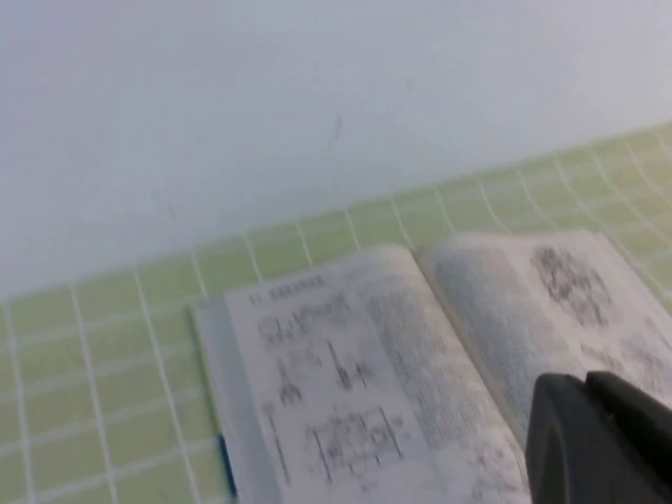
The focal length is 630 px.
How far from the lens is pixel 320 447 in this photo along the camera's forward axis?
450 millimetres

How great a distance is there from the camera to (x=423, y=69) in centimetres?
54.0

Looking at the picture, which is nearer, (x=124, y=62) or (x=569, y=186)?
(x=124, y=62)

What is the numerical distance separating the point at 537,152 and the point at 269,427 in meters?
0.434

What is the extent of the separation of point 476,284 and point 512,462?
0.174 metres

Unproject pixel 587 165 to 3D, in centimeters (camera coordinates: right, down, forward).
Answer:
(29.5, -11.0, 73.8)

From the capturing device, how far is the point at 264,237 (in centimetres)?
62.5

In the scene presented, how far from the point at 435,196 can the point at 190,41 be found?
33.5 centimetres

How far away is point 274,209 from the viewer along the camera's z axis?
1.969 feet

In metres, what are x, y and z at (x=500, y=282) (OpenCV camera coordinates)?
(0.154, 0.020, 0.582)

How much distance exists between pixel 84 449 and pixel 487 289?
35.5 centimetres

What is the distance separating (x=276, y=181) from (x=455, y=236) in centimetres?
19.2

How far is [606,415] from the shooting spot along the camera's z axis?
0.093 metres

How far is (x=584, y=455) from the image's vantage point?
3.25 inches

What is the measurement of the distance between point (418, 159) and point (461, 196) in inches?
3.49

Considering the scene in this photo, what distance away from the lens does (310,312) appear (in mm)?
538

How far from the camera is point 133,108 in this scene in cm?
45.9

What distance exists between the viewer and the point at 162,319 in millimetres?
548

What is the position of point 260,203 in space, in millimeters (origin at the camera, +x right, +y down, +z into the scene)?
(-66, -53, 586)

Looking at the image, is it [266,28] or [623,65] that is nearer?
[266,28]
